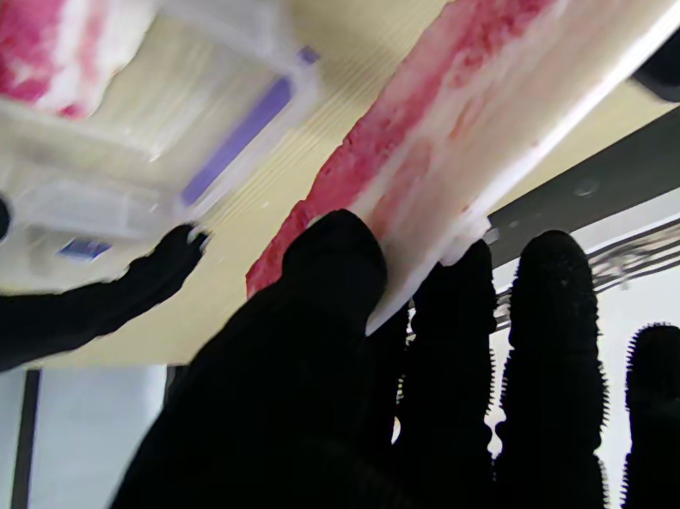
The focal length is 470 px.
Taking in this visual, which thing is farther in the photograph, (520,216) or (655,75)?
(520,216)

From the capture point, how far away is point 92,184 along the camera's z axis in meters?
0.401

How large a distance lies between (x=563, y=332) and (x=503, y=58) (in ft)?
0.214

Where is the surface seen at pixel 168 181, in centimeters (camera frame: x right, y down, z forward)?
(-14.1, -6.1, 41.1)

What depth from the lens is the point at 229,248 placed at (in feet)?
1.764

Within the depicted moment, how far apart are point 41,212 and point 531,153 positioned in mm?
444

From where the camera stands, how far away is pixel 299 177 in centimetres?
43.1

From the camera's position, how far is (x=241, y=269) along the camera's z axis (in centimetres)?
59.8

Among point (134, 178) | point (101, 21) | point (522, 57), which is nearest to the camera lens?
point (522, 57)

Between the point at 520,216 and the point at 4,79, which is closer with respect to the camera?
the point at 4,79

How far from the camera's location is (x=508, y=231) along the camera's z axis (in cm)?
54.1

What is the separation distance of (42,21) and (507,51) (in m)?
0.265

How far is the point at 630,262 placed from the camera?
0.432m

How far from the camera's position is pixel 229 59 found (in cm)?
30.3

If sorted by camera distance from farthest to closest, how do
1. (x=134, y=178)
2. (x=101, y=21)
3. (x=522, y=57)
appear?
(x=134, y=178) > (x=101, y=21) > (x=522, y=57)

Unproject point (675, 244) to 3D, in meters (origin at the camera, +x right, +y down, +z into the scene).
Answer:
(0.310, -0.010, 0.406)

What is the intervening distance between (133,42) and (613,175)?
43.3 centimetres

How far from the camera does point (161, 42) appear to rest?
287 mm

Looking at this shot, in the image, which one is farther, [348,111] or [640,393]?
[348,111]

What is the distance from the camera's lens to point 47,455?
1095 millimetres

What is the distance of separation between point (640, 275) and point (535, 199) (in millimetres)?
146

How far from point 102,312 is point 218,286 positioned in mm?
316

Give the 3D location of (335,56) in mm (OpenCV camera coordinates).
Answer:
(-2, -131, 317)
